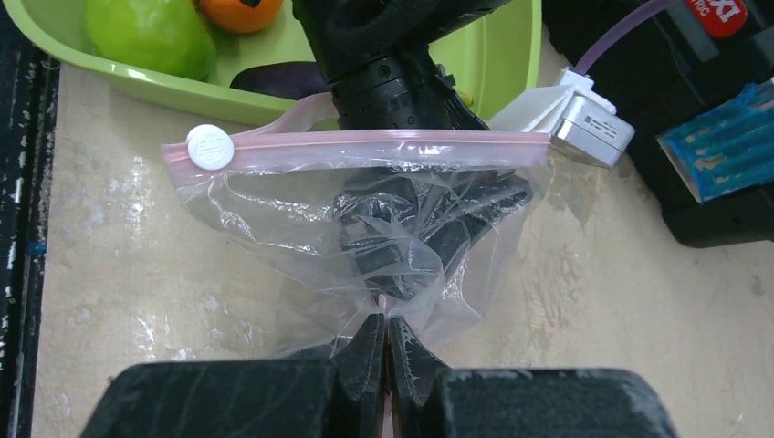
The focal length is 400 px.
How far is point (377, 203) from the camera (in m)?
0.175
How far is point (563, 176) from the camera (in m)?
0.385
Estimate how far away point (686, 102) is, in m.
0.307
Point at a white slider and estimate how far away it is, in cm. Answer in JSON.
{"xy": [210, 145], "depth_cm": 14.4}
